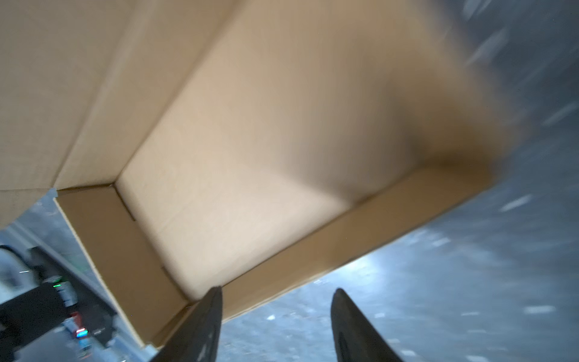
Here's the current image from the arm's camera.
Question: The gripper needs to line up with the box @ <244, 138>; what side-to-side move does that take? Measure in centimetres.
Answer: left: 2.4

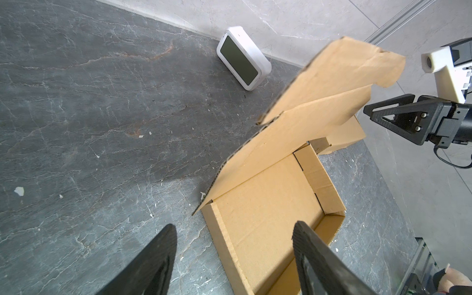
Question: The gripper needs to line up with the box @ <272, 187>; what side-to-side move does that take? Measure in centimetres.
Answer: right: 8.3

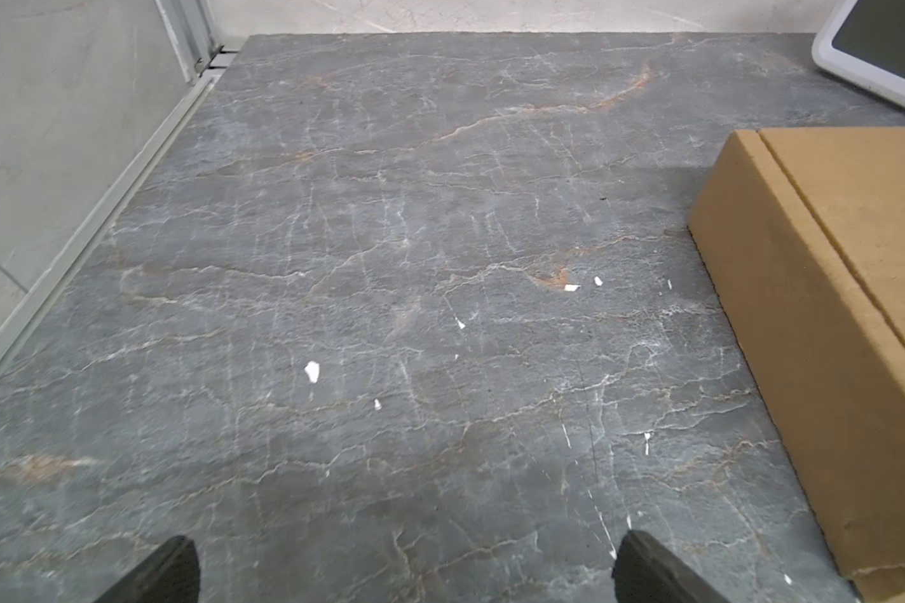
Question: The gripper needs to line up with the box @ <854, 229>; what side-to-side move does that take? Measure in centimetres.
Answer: right: 16.5

